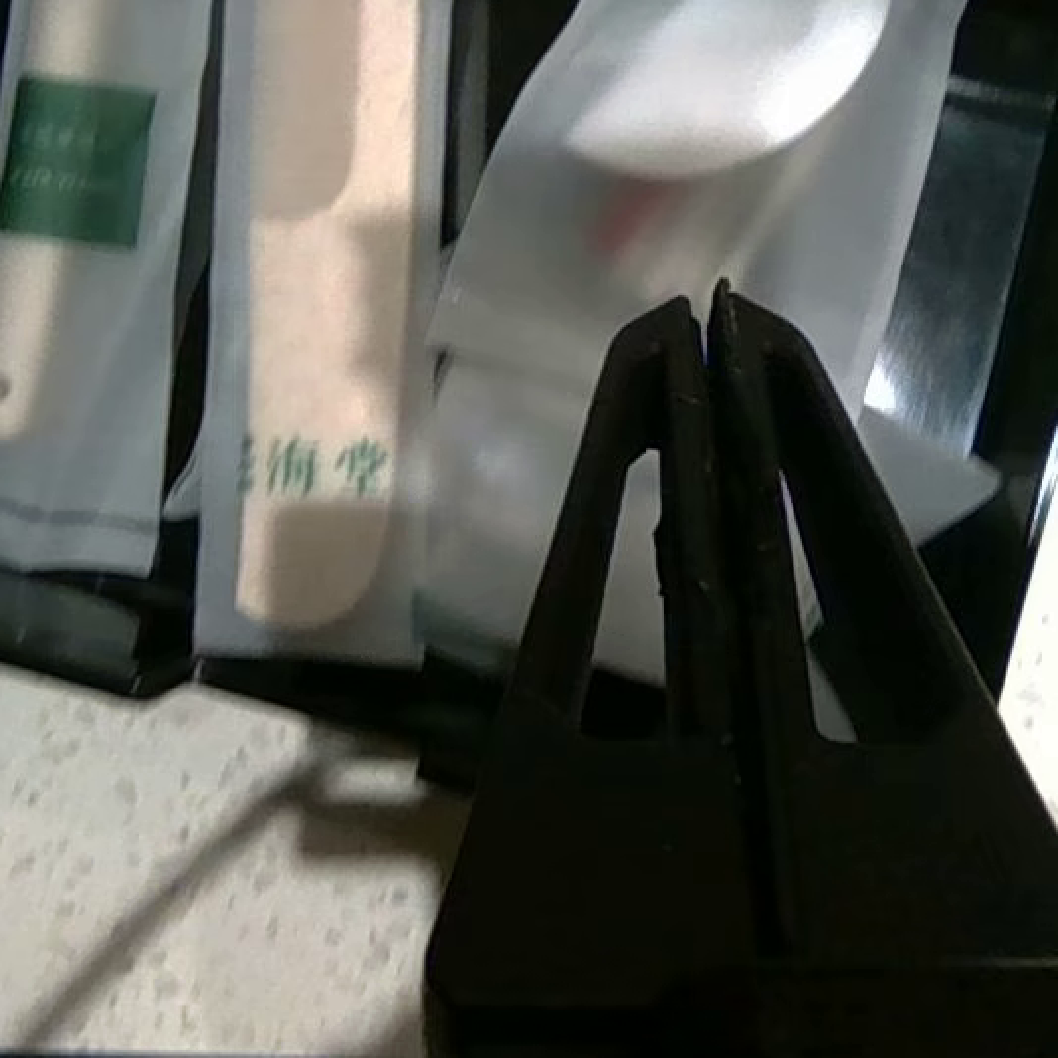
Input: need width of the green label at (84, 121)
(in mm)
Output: 25 mm.
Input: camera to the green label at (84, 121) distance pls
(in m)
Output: 0.224 m.
